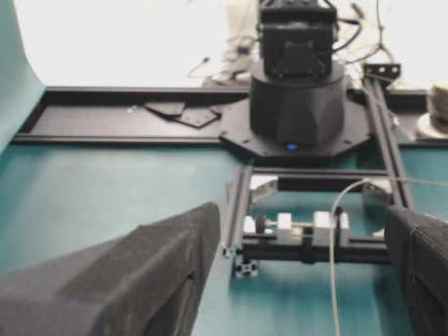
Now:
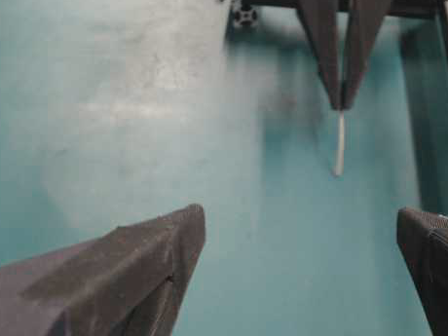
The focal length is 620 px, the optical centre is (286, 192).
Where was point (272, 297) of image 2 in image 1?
out of view
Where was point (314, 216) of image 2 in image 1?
out of view
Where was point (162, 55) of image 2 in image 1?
hidden
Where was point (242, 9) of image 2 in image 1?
[243, 263]
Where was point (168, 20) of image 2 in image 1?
hidden
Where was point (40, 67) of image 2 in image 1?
hidden
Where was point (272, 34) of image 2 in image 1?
[268, 281]
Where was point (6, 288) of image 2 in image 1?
on the gripper
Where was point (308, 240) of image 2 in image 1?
out of view
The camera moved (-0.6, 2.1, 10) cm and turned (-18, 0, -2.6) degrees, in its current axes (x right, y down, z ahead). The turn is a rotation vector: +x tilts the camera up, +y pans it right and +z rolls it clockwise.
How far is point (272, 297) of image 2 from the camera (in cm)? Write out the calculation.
Match in image 1: out of view, so can't triangulate
Estimated depth ≈ 32.8 cm
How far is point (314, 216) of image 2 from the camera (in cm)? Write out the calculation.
Match in image 1: out of view, so can't triangulate
Estimated depth ≈ 36.4 cm
